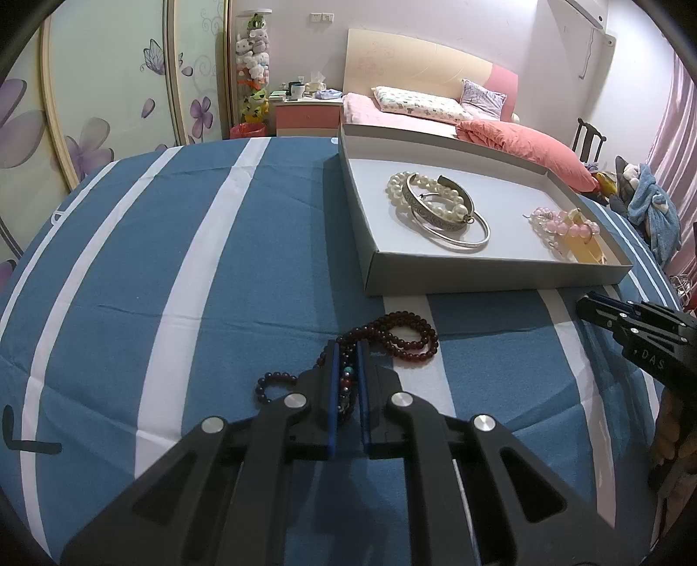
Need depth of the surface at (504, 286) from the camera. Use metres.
About 0.159 m.
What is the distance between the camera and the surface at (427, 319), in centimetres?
About 14.6 cm.
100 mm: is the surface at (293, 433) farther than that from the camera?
No.
